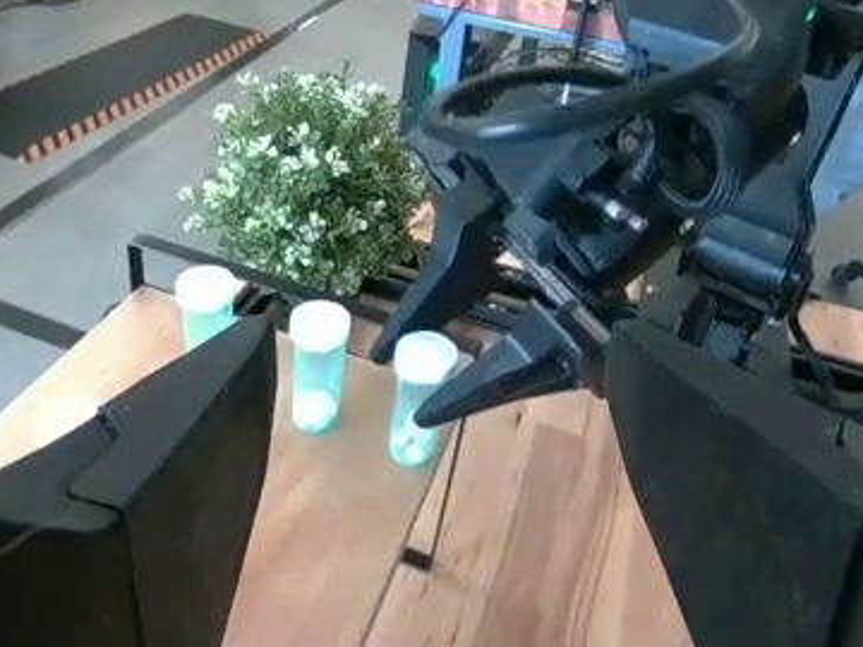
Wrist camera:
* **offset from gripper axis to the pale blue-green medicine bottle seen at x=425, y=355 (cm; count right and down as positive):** [0.6, 11.5]
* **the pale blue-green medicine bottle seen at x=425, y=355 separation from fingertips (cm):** 23.2
